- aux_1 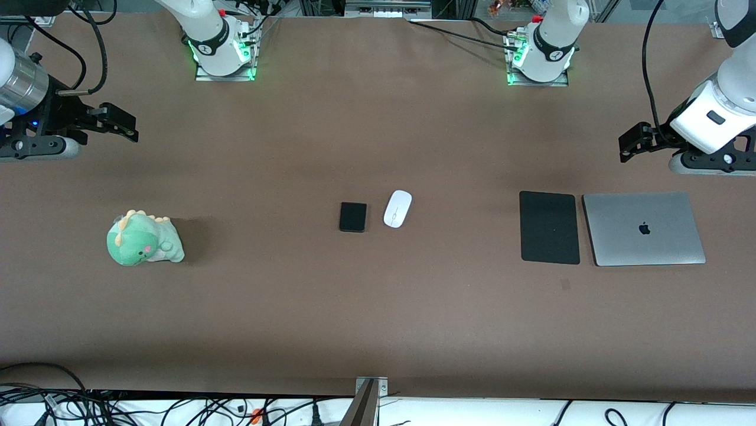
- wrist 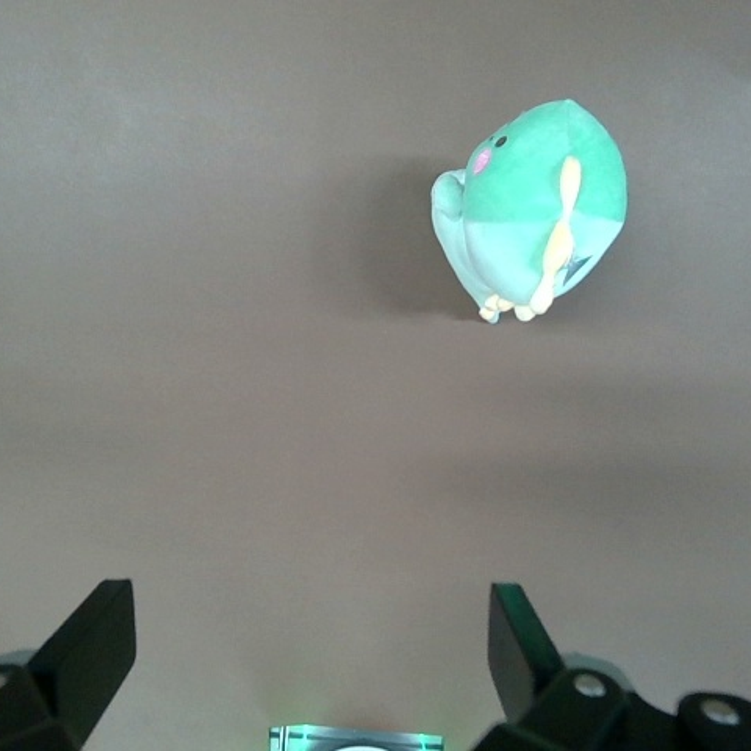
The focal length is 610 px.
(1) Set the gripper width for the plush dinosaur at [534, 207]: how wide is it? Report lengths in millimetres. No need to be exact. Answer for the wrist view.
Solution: Just about 107 mm.
